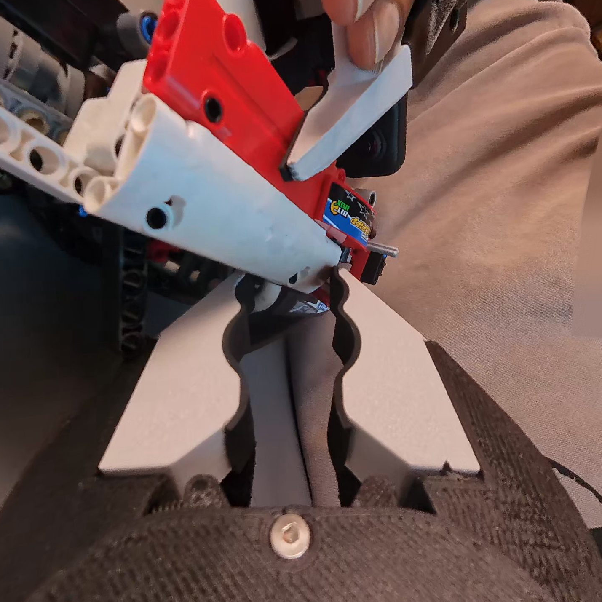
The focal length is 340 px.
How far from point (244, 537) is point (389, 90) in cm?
12.7

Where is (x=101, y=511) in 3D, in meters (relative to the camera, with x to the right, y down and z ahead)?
(-0.033, 0.035, 0.055)

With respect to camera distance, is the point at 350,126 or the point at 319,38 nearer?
the point at 350,126

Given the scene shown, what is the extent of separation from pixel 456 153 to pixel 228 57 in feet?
0.84

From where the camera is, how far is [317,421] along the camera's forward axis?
10.64 inches

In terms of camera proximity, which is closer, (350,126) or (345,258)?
(350,126)

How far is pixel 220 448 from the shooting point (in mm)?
68

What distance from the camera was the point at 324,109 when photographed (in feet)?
0.33

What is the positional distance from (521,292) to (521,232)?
0.157ft

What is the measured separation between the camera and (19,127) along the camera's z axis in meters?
0.06

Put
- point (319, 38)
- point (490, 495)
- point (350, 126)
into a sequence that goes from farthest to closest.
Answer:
1. point (319, 38)
2. point (350, 126)
3. point (490, 495)

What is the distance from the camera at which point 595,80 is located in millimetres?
272

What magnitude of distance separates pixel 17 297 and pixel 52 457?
0.08 metres

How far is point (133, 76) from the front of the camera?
0.07m

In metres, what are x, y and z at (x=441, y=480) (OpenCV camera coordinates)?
(0.026, 0.033, 0.062)

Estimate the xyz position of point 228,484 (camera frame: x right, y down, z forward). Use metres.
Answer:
(-0.039, 0.098, 0.180)

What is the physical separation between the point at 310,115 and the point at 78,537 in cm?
10.9

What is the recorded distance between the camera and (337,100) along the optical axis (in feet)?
0.33

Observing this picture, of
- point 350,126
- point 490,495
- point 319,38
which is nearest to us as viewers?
point 490,495

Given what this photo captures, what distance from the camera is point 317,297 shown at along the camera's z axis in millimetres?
153

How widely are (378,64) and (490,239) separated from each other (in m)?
0.19

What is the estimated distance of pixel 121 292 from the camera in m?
0.10
